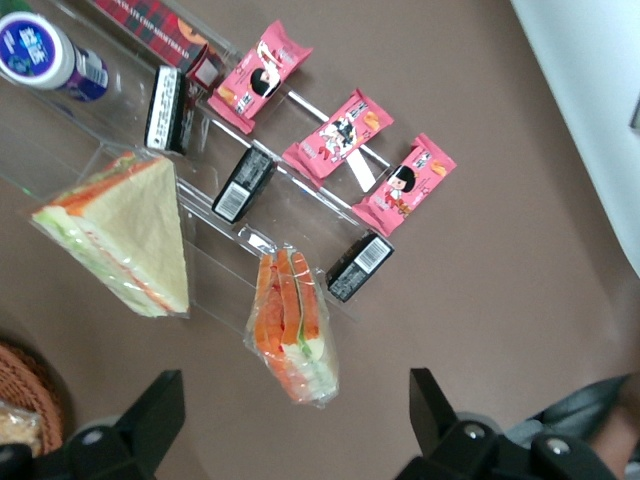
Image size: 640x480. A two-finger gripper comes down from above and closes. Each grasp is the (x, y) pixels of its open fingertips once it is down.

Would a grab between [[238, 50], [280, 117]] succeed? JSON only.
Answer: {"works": false, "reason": "blocked"}

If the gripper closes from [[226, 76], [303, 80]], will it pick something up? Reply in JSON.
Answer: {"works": false, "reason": "blocked"}

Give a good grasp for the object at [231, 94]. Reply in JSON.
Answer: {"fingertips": [[245, 41], [297, 99]]}

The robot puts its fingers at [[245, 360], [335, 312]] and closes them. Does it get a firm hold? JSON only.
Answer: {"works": true}

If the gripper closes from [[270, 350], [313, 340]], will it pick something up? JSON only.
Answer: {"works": false, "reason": "too_narrow"}

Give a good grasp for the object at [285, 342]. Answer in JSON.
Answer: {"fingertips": [[253, 365], [340, 333]]}

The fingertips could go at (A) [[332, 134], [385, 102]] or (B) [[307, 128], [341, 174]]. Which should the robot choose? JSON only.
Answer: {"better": "B", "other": "finger_hits_object"}

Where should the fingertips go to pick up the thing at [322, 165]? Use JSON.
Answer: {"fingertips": [[318, 118], [355, 161]]}

